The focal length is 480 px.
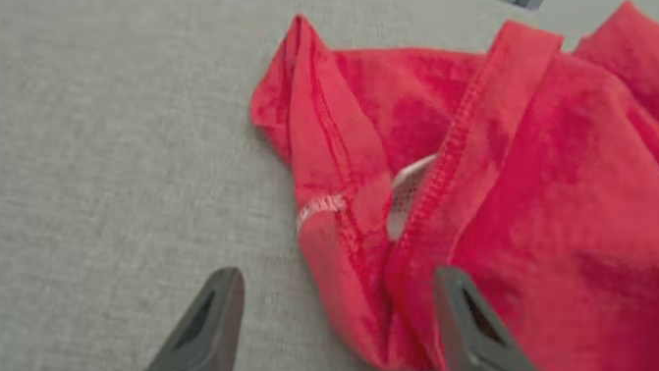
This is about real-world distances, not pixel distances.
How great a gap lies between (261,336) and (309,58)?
10.4 cm

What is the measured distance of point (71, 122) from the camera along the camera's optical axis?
6.97 inches

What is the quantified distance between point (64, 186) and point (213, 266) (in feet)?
0.182

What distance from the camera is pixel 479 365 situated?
0.249ft

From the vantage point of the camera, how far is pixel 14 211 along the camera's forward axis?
149mm

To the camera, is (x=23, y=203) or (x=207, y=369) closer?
(x=207, y=369)

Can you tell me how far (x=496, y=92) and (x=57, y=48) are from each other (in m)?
0.173

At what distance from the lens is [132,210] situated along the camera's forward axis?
0.158m

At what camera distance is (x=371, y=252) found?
0.142 m

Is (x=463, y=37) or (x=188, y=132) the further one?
(x=463, y=37)

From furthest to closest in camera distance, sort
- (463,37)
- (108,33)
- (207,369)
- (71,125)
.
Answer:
(463,37)
(108,33)
(71,125)
(207,369)

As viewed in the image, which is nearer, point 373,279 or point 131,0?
point 373,279

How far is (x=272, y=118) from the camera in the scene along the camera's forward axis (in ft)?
0.611

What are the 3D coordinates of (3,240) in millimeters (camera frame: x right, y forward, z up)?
(-95, 143, -16)

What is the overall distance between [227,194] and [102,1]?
0.128 m

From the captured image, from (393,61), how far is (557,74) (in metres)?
0.065

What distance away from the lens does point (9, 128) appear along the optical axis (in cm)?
17.0

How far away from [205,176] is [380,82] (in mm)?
73

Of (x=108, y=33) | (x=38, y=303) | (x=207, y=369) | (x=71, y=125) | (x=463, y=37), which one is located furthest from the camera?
(x=463, y=37)

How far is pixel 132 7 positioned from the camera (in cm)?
23.3

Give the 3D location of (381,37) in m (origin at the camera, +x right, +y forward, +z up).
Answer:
(0.028, 0.267, 0.080)

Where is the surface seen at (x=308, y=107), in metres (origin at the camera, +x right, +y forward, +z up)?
(-0.007, 0.172, 0.027)

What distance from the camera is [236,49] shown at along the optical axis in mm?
228
